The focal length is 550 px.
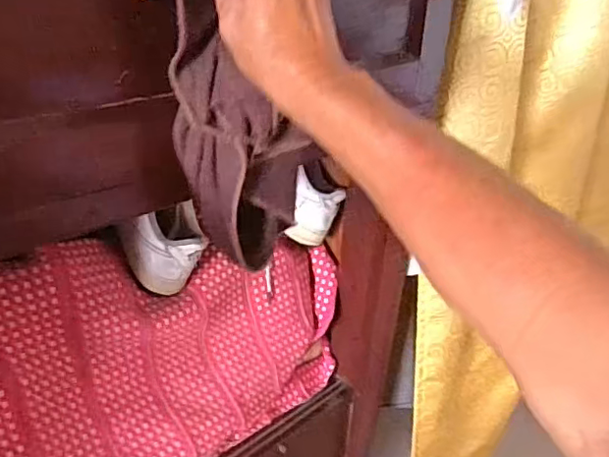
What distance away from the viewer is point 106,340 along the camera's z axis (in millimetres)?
612

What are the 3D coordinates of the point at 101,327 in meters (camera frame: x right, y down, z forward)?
(-0.223, 0.109, 0.587)

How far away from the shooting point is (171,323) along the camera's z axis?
25.75 inches

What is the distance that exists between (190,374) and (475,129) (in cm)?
47.7

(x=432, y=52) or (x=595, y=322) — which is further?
(x=432, y=52)

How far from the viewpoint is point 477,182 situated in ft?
0.893

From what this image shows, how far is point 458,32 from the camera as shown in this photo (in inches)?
27.68

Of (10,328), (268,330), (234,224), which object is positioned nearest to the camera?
(234,224)

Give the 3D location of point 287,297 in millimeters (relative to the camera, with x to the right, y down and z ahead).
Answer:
(-27, 96, 788)

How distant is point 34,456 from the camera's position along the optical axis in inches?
21.40

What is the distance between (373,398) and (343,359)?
0.077 metres

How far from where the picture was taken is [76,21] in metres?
0.525

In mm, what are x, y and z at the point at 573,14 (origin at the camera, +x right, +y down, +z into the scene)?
(374, -304, 825)

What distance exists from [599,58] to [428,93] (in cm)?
37.4

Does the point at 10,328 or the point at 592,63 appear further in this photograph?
the point at 592,63

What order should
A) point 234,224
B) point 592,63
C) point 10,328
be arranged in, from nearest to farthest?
point 234,224 → point 10,328 → point 592,63

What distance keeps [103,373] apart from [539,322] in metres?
0.510

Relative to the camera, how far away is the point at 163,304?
657 mm

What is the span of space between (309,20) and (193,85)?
0.100 m

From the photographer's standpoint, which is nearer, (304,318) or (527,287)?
(527,287)

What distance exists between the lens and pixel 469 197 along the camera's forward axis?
0.881 feet

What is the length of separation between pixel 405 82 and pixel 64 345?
1.556ft

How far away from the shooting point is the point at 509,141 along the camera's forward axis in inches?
29.68
